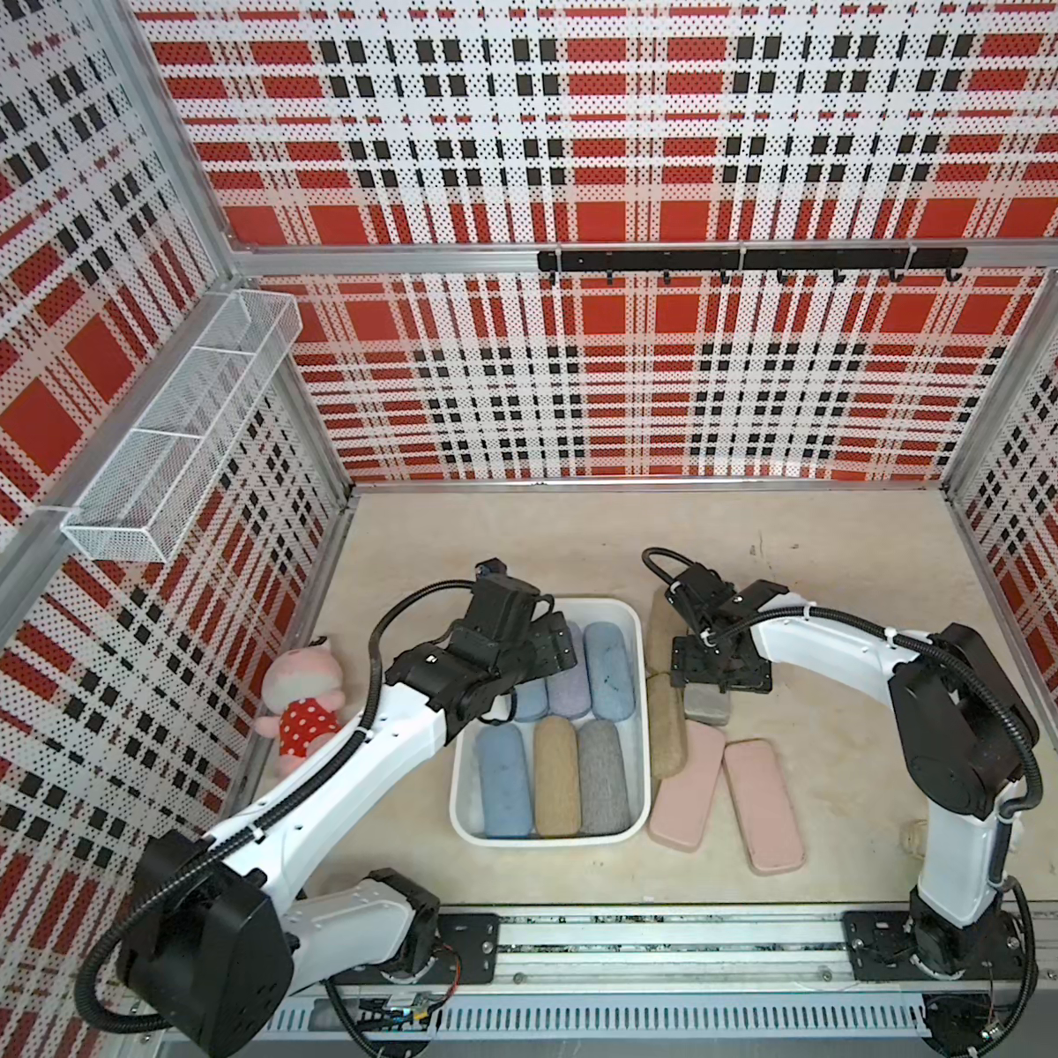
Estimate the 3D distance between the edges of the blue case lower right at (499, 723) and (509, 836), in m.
0.151
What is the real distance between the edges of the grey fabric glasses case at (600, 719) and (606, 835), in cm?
15.1
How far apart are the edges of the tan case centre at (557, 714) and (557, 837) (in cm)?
15.7
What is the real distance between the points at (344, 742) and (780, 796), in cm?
57.5
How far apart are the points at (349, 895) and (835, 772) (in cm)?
61.8
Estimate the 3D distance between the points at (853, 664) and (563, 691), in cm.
46.8
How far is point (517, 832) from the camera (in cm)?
81.3
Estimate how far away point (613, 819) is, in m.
0.812
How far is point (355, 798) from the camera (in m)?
0.478
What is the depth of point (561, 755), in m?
0.863
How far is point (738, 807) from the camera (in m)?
0.834
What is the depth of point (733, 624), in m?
0.671
